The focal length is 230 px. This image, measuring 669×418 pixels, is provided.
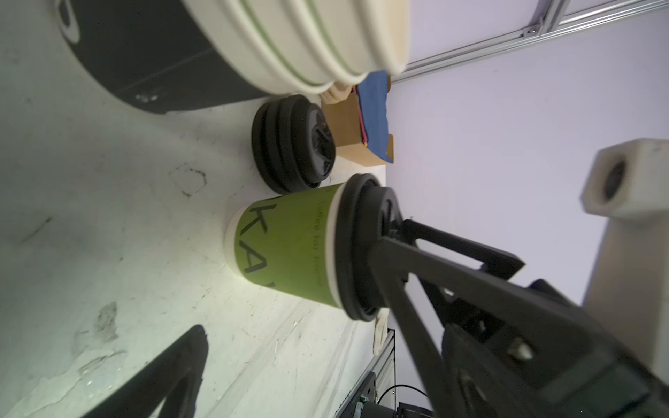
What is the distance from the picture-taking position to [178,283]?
0.496 feet

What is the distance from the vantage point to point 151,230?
0.456 ft

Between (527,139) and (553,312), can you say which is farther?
(527,139)

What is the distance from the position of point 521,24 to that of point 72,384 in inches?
36.11

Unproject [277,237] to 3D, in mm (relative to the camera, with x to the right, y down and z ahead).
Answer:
(-33, 18, 148)

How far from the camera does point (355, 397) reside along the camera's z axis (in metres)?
0.40

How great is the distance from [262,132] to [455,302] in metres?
0.20

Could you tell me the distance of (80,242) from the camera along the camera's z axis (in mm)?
112

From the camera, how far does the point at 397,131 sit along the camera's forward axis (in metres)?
0.75

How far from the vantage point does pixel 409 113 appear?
2.405 ft

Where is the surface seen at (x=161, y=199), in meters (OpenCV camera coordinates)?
(-0.103, -0.004, 0.144)

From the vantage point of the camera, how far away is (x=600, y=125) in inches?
21.00

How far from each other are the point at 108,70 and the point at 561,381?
0.677 feet

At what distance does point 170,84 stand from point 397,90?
2.549 feet

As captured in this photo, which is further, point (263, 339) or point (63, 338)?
point (263, 339)

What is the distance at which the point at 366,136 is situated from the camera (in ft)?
1.01

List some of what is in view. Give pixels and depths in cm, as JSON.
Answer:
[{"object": "green cup", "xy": [286, 247], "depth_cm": 14.3}]

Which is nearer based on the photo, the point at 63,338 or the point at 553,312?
the point at 553,312
